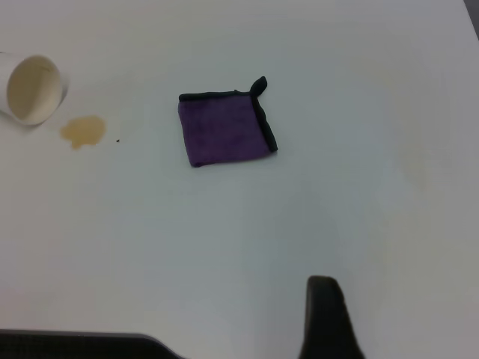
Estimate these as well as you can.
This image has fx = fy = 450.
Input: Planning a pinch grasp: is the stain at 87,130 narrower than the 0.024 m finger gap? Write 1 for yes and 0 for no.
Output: 0
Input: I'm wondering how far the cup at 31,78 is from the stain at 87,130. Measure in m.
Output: The distance from the stain at 87,130 to the cup at 31,78 is 0.094 m.
